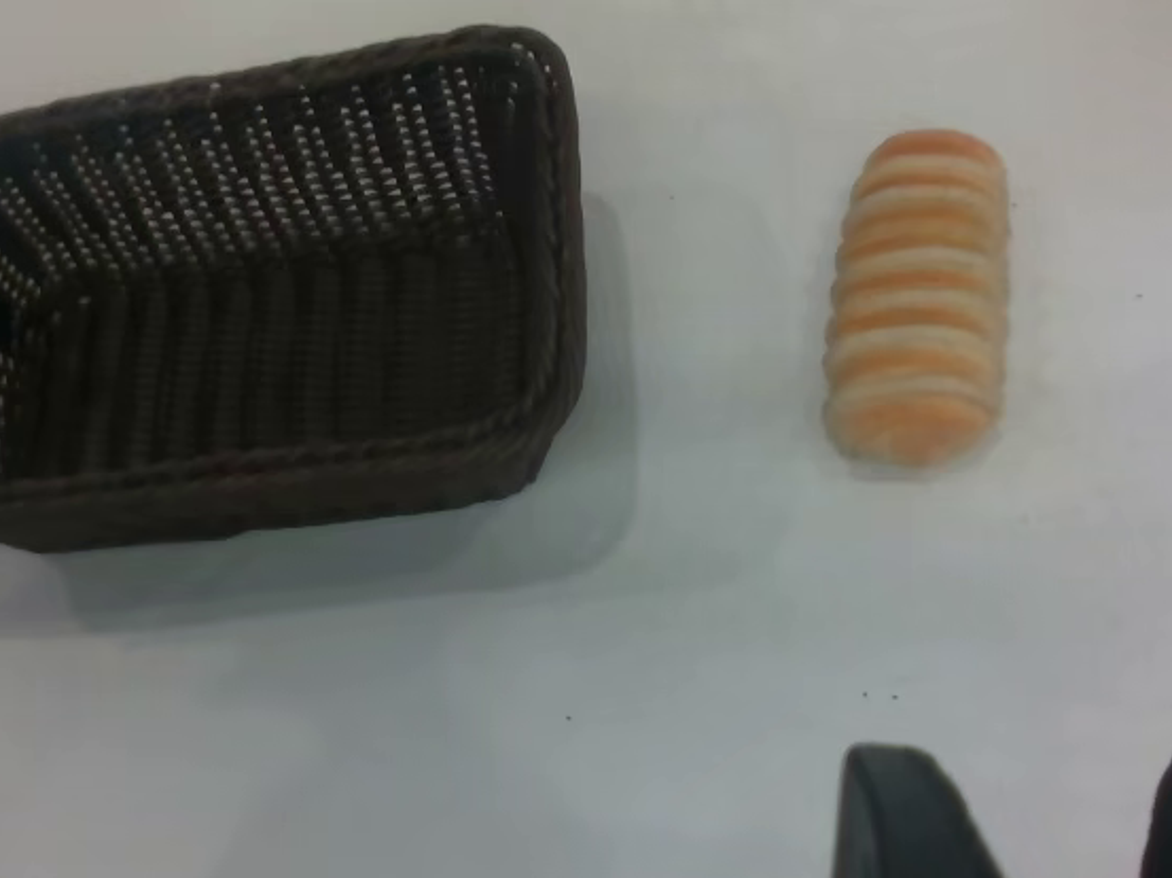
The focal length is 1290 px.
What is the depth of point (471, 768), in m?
0.47
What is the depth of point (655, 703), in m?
0.46
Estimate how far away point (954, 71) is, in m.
0.57
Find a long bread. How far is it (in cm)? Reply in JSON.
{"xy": [918, 295], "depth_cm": 47.4}
